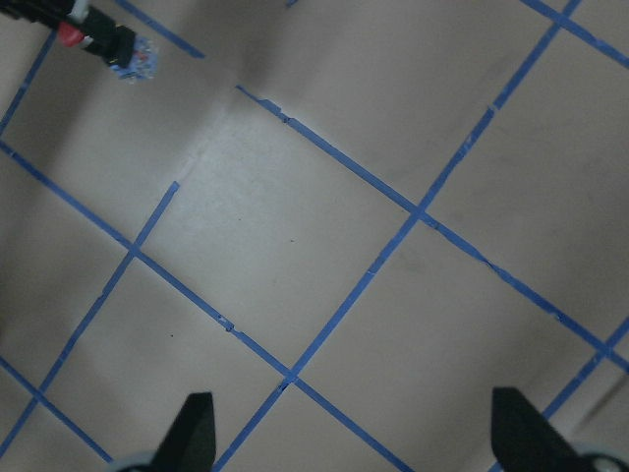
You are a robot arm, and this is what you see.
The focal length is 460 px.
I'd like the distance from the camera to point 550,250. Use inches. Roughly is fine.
Roughly 19in from the viewpoint.
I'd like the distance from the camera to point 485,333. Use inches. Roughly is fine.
Roughly 19in from the viewpoint.
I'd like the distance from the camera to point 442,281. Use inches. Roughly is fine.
Roughly 20in from the viewpoint.
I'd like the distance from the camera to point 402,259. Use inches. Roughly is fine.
Roughly 20in from the viewpoint.
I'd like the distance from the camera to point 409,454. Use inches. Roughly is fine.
Roughly 20in from the viewpoint.
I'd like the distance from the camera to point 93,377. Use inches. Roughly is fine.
Roughly 23in from the viewpoint.
